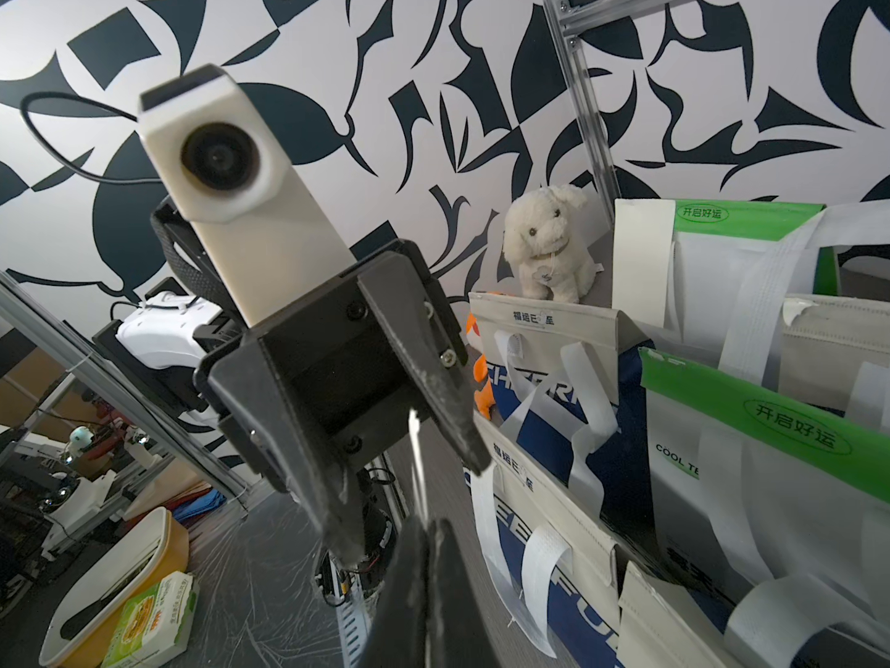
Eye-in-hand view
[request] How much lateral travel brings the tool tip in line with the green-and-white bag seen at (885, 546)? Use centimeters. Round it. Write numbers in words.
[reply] right by twenty-two centimetres
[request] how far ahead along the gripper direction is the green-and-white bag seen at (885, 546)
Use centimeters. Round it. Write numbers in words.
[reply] seven centimetres
